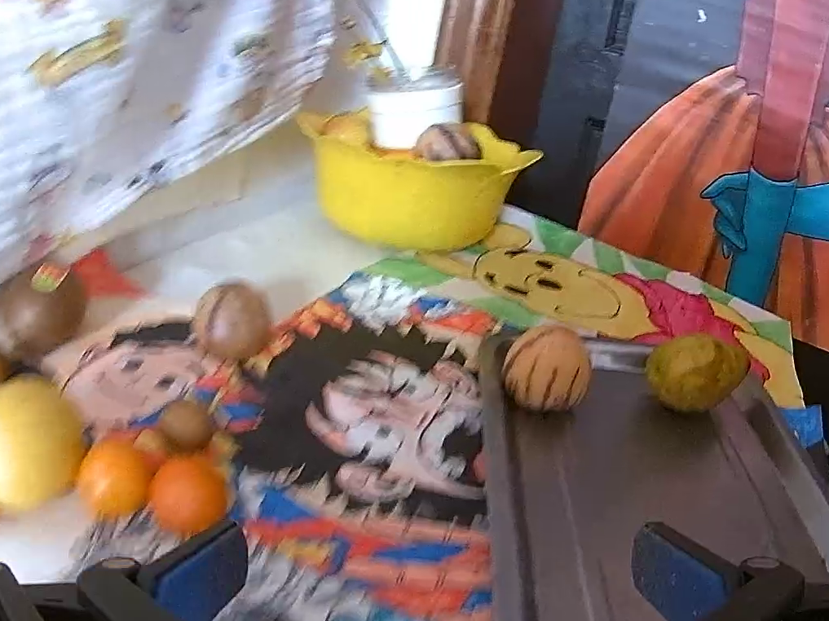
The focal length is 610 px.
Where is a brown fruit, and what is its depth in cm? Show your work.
Pixel: (545, 368)
Endpoints: (503, 367), (591, 367)
Apparent size = 591 - 503 = 88 px
True size: about 5.1 cm
Depth = focal length * true size / apparent size = 610 * 5.1 / 88 = 35.4 cm
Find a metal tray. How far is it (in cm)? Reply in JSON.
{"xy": [572, 486], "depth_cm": 30.2}
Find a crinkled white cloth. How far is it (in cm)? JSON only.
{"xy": [33, 19], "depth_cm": 21.4}
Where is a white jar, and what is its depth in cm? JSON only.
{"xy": [404, 107], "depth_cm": 45.3}
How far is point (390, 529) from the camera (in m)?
0.26
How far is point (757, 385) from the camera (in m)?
0.38
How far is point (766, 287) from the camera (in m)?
0.78
